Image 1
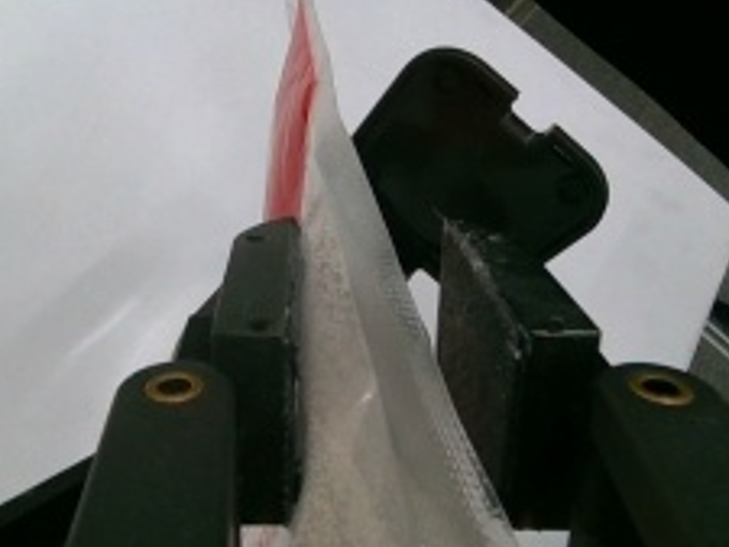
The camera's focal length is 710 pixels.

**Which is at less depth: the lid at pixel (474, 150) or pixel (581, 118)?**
The lid at pixel (474, 150) sits closer.

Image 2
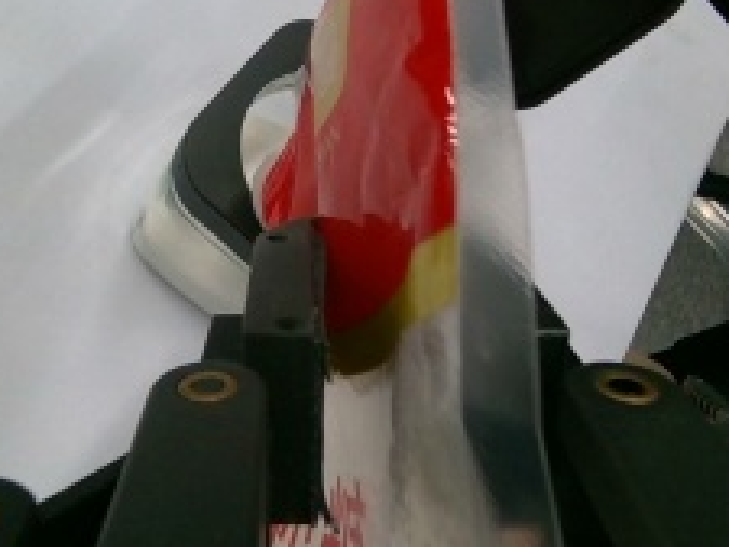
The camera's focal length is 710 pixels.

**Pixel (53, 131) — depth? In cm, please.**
25 centimeters, roughly.

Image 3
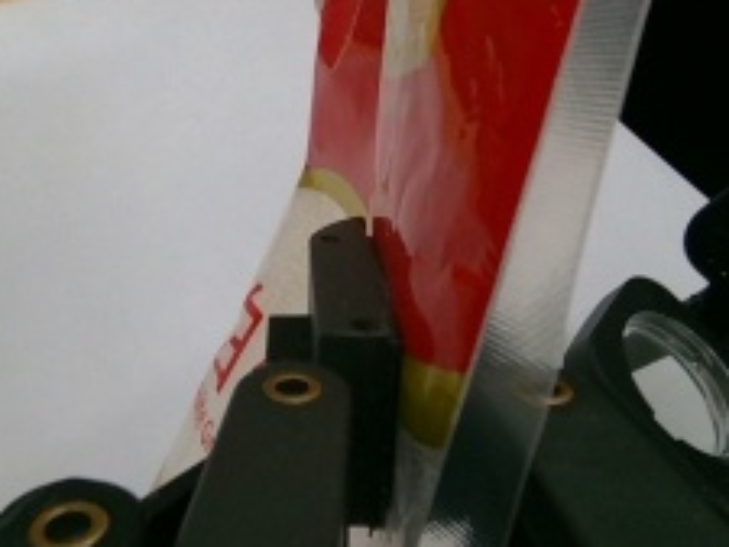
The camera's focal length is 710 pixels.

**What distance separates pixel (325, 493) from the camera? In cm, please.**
Approximately 6 centimeters.

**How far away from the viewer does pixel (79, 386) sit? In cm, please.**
Pixel (79, 386) sits about 23 centimeters away.

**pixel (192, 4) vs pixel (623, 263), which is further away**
It's pixel (623, 263).

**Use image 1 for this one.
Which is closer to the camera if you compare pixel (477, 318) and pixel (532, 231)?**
Pixel (477, 318) is in front.

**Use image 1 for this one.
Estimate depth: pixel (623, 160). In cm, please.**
About 45 centimeters from the camera.

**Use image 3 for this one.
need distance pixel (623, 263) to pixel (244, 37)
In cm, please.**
~26 centimeters

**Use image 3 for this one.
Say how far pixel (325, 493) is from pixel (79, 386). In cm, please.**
The distance is about 20 centimeters.

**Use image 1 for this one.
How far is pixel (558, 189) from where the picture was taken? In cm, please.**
21 centimeters from the camera.

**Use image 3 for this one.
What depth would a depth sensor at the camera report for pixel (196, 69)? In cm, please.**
The depth is 35 centimeters.

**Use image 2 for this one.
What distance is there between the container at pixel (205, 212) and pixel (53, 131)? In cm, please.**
~10 centimeters

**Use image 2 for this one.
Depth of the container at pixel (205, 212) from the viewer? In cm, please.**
Estimated at 19 centimeters.

